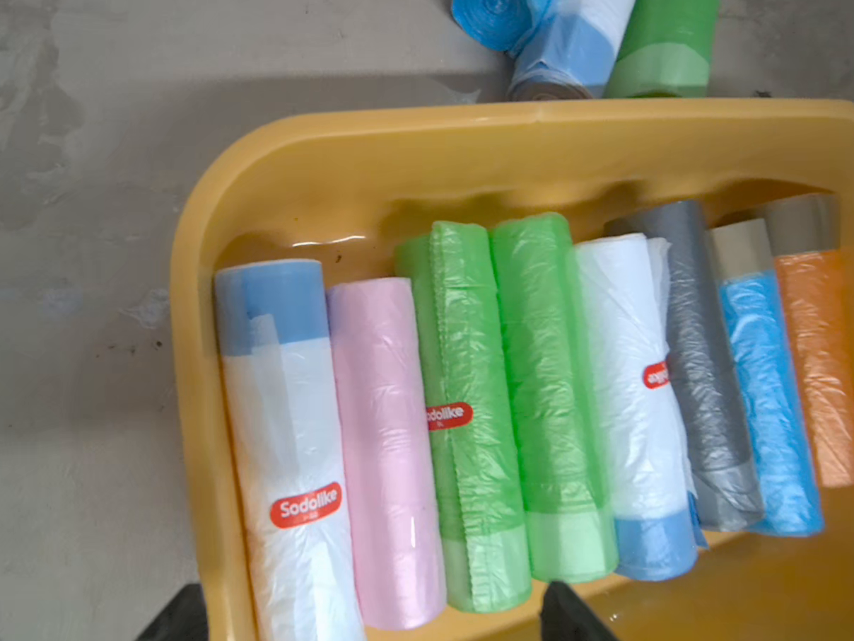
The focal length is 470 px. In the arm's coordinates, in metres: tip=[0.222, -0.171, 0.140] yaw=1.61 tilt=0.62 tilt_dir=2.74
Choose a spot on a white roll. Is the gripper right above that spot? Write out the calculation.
White roll: pixel (295, 480)
Going straight down, the gripper lands at: (313, 502)
Error right in the picture ≈ -0.007 m
Error up in the picture ≈ 0.007 m
Picture right, in the arm's axes = (cos(yaw), sin(yaw)) = (cos(1.61), sin(1.61)) = (-0.039, 0.999)
Picture up, in the arm's axes = (-sin(yaw), cos(yaw)) = (-0.999, -0.039)
Move = error right × picture right + error up × picture up = -0.007 × (-0.039, 0.999) + 0.007 × (-0.999, -0.039) = (-0.007, -0.007) m
Target = tip + move = (0.222, -0.171) + (-0.007, -0.007) = (0.215, -0.178) m
Distance to move = √((-0.007)² + (-0.007)²) = 0.010 m
Lined up (within 0.02 m)? 0.010 < 0.02, so yes
